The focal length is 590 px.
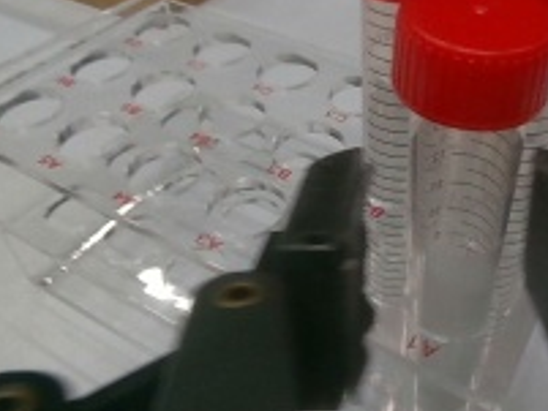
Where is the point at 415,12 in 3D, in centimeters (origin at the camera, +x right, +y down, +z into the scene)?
(1.6, -2.2, 6.4)

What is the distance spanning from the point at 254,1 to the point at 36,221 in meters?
0.204

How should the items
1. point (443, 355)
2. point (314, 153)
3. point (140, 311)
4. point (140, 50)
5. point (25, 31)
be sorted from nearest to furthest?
1. point (443, 355)
2. point (314, 153)
3. point (140, 50)
4. point (140, 311)
5. point (25, 31)

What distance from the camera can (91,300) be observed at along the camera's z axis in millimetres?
208

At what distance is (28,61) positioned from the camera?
0.581 feet

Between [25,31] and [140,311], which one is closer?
[140,311]

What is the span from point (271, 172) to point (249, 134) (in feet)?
0.052

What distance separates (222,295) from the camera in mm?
74

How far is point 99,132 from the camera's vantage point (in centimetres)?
15.7

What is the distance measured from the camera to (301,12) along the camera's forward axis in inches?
13.27

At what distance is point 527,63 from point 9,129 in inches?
5.29

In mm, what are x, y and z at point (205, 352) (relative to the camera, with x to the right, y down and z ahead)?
(-7, 15, 64)

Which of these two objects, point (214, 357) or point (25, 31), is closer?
point (214, 357)

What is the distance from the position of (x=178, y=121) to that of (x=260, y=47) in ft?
0.125

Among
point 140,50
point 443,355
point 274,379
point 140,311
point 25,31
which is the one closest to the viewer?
point 274,379

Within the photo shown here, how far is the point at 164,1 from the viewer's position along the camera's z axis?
203mm

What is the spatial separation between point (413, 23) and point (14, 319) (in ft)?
0.590

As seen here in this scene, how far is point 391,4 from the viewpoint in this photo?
0.307 feet

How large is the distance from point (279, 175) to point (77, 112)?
0.059 metres

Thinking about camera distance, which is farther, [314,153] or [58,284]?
[58,284]

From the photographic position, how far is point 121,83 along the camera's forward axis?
17.0 cm

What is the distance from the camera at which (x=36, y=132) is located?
15.8 cm

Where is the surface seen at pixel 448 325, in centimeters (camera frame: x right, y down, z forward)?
(2.9, 2.0, 9.7)
